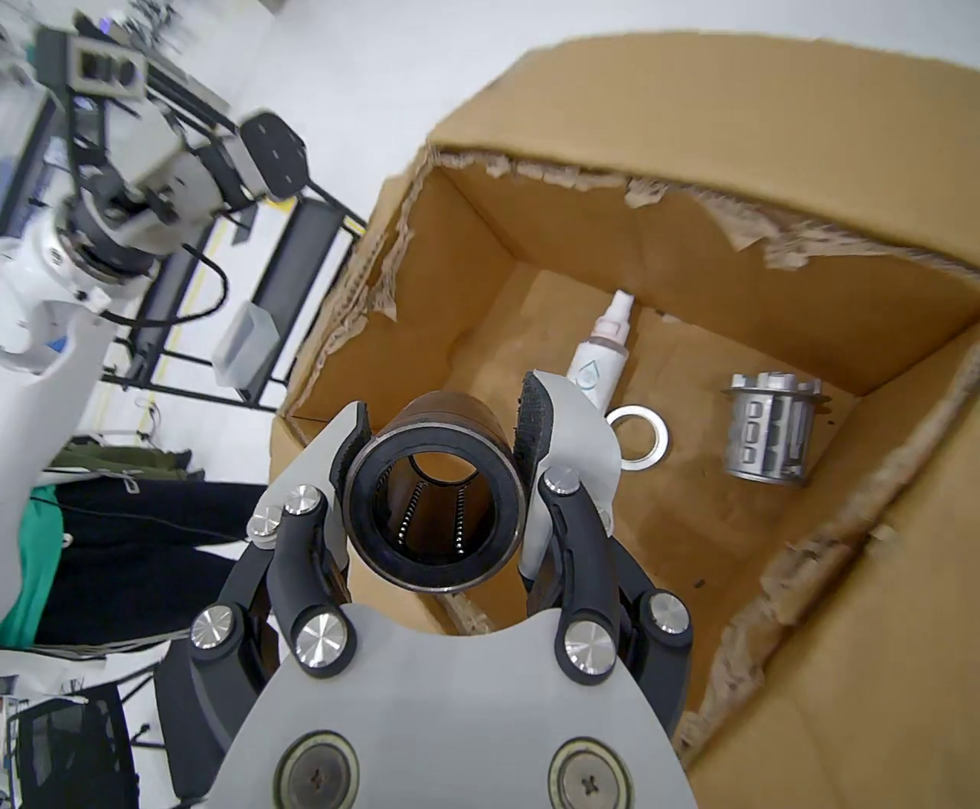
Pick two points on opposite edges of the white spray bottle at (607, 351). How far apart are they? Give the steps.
Actual size: about 3.6 cm
Endpoints: (582, 341), (626, 359)
Size in the image = sqrt((626 - 582)^2 + (359 - 341)^2) = 48 px
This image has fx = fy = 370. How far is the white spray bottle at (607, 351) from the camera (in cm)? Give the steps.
Depth = focal length * actual size / size in the image = 370 * 3.6 / 48 = 27.8 cm
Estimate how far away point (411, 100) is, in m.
1.678
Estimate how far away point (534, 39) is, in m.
1.332
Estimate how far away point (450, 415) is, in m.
0.103
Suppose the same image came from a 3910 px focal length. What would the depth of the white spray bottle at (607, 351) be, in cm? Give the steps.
Depth = focal length * actual size / size in the image = 3910 * 3.6 / 48 = 293.2 cm
